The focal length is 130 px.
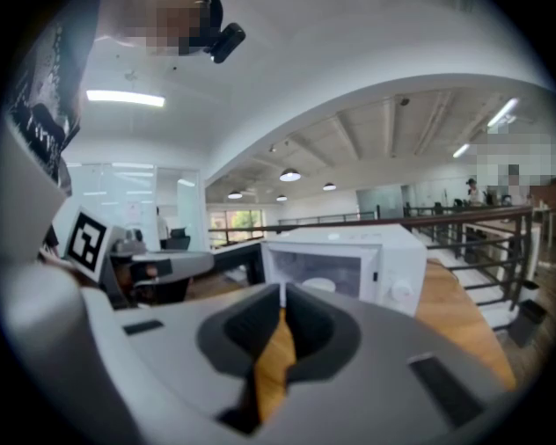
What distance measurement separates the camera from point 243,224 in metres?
5.403

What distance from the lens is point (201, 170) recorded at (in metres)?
2.703

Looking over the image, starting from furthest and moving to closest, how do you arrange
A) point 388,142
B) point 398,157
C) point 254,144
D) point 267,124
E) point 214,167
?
point 398,157 > point 388,142 > point 214,167 > point 254,144 > point 267,124

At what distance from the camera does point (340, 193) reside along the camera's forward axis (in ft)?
15.744

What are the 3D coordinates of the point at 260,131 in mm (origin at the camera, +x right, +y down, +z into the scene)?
(-231, -1192, 1530)

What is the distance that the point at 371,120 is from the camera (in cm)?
243.8

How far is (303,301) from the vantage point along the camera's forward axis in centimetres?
8.0

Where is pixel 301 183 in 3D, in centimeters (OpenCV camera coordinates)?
(102.9, -173.7, 568.1)

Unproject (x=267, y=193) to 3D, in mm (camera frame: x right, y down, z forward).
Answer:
(-456, -1322, 5847)

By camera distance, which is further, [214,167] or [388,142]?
[388,142]

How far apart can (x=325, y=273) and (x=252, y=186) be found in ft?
18.516

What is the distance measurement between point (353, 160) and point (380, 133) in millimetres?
1709

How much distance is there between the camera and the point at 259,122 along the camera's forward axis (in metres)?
1.552

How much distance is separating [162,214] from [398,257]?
148.16 inches

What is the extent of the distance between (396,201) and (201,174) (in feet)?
19.497

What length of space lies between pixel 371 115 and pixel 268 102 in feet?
8.995

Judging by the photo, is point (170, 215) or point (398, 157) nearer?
point (170, 215)

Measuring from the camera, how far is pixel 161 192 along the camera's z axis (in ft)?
8.216

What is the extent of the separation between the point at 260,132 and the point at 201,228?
2304 millimetres

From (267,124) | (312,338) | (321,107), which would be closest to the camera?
(312,338)

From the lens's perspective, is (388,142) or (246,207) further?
(246,207)

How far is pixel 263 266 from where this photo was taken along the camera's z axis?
42.5 centimetres

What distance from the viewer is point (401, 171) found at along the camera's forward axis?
133.83 inches
